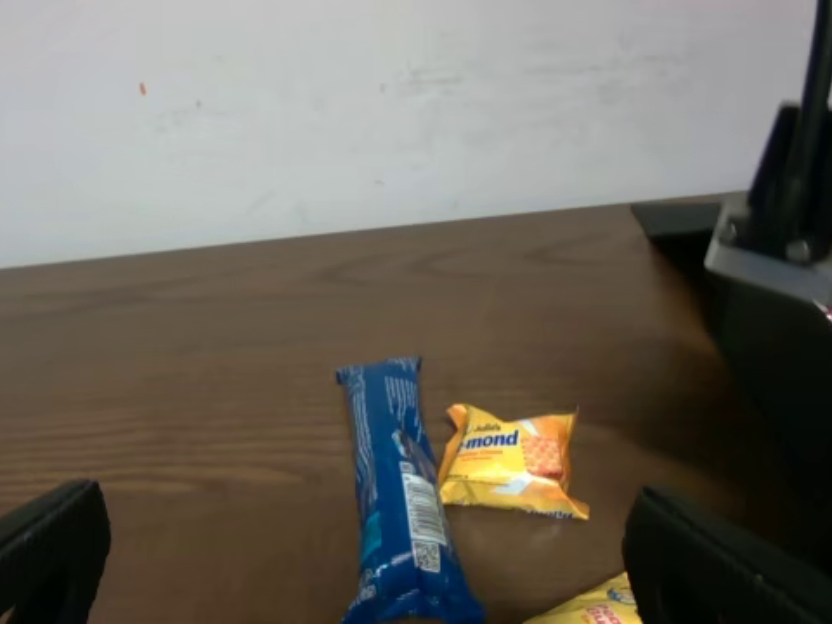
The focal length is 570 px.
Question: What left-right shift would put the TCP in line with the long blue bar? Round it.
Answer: 2 cm right

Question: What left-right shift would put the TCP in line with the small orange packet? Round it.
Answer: 7 cm right

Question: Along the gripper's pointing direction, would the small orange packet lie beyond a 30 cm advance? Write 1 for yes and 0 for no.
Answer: 0

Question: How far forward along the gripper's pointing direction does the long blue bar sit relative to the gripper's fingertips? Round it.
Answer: 12 cm

